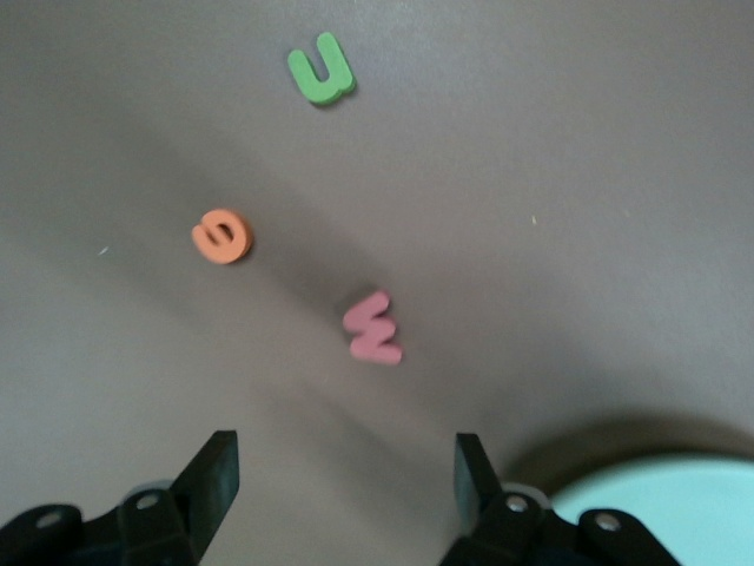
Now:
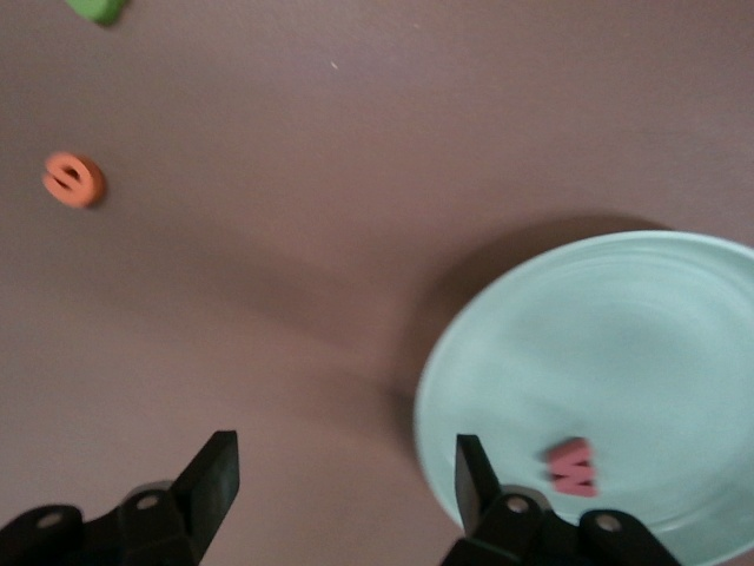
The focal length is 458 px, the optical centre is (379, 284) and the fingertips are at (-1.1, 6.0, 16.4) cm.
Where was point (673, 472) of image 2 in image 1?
out of view
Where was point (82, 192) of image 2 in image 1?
[228, 250]
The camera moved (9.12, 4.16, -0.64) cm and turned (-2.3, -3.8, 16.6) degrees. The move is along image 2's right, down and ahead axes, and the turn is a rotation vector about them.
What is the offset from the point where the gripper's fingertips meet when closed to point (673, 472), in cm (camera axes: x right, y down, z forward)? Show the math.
Match in image 1: out of view, so can't triangulate
Depth ≈ 25.0 cm
Right of the camera ≈ 16.2 cm
Down from the camera ≈ 10.4 cm
From the fingertips = (right, down, depth) - fingertips = (16.2, 10.4, 25.0) - (-1.1, 6.0, 16.4) = (17.3, 4.4, 8.6) cm
Between the fingers? no
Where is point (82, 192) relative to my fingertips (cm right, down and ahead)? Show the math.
Match in image 1: (228, 250)
Lens distortion: small
With the camera's turn undone = (228, 250) rotated by (2.3, 3.8, -16.6) degrees = (254, 272)
Disparity in x = 254 - 82 = 172 px
Pixels from centre = 254 - 379 = -125 px
Depth = (focal length * move right - pixels from centre * move ahead) / disparity = (458 * 9.12 - (-125) * (-0.64)) / 172 = (4176.96 - 80) / 172 = 4096.96 / 172 = 23.8 cm
Right of the camera ≈ -15.7 cm
Down from the camera ≈ -4.9 cm
From the fingertips = (right, down, depth) - fingertips = (-15.7, -4.9, 23.8) - (-1.1, 6.0, 16.4) = (-14.6, -10.9, 7.4) cm
Between the fingers? no
